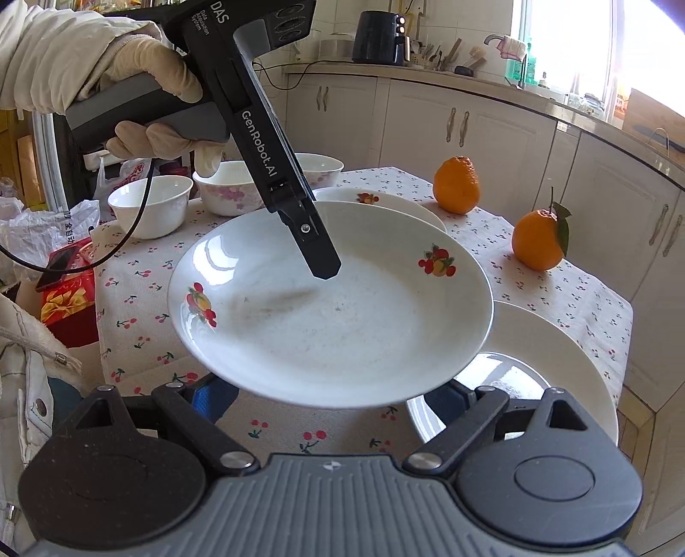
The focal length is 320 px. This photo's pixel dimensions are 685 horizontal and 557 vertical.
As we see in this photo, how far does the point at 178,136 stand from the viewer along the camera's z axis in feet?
0.542

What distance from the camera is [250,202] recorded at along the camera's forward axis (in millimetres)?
380

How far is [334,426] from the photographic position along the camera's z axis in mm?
186

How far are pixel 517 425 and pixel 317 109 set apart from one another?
186.4 cm

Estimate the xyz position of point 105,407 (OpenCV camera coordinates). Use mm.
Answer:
(-65, 32, 70)

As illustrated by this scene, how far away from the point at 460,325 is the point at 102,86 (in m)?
0.273

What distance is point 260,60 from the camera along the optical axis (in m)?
1.467

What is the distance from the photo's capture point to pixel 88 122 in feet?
0.477

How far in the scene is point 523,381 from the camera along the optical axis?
218 mm

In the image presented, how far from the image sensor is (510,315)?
0.239 m

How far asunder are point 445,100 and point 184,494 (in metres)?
1.317

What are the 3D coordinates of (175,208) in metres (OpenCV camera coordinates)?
(-0.178, -0.097, 0.321)

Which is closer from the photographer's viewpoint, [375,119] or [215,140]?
[215,140]

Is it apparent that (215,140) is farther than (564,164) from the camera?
No

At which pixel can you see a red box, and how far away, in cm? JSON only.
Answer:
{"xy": [64, 300], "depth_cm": 42.2}

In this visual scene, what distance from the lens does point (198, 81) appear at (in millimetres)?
141

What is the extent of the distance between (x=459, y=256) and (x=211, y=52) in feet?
0.588

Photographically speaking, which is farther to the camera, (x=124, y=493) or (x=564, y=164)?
(x=564, y=164)
